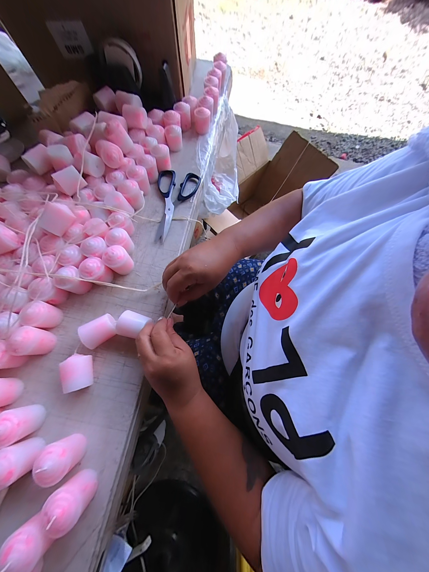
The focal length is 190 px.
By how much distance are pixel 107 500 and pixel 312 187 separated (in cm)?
51.9

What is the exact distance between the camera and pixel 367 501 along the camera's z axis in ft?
0.38

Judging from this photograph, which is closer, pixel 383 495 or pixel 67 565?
pixel 383 495

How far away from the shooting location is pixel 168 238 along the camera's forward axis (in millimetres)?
369

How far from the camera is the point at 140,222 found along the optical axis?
37.5 cm

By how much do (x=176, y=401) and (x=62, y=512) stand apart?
14.1 centimetres

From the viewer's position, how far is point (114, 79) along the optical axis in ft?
1.30

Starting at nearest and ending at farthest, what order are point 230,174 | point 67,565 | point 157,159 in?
1. point 67,565
2. point 157,159
3. point 230,174

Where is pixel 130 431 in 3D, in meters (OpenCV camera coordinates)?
(-0.118, 0.205, 0.266)

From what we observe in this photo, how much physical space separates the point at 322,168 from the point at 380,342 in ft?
3.00

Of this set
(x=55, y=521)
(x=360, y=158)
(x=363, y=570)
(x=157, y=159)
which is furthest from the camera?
(x=360, y=158)

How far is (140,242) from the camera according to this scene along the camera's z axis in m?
0.36

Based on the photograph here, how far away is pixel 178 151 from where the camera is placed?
45.2cm

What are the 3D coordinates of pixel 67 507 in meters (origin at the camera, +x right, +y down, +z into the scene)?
(-0.151, 0.229, 0.195)

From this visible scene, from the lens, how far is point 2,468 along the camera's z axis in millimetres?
206

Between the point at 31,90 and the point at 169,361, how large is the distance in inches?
30.94

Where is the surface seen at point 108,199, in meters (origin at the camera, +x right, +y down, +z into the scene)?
(-0.188, -0.154, 0.334)

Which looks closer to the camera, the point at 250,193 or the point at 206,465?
the point at 206,465

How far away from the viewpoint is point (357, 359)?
145mm

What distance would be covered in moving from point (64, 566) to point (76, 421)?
0.14 m

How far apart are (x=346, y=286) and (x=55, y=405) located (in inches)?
15.32

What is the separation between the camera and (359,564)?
0.11 meters

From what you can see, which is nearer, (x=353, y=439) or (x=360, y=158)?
(x=353, y=439)
